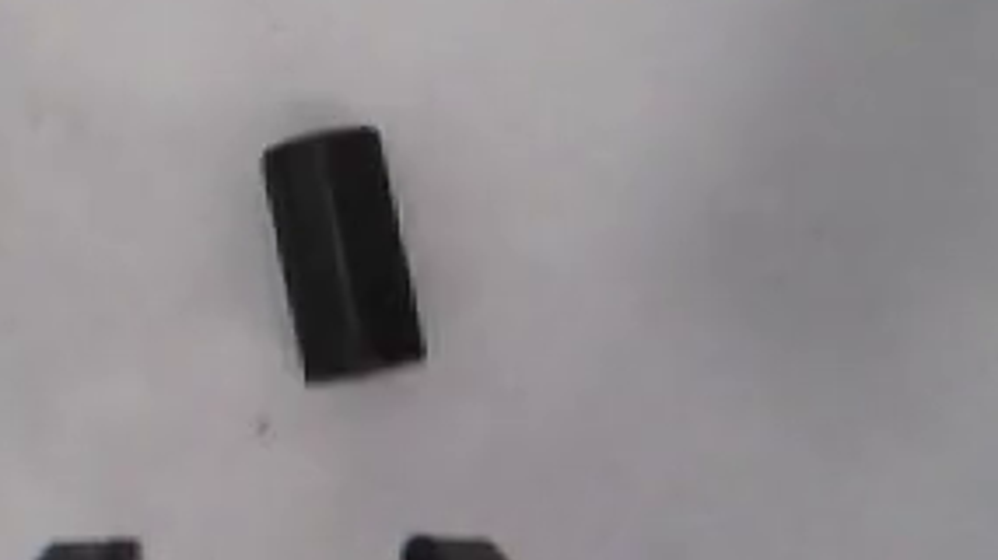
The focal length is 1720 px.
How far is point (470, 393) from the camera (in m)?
0.25
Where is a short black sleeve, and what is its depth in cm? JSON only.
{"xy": [344, 250], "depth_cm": 23.7}
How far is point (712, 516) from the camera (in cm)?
24.8
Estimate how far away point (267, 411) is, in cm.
24.2
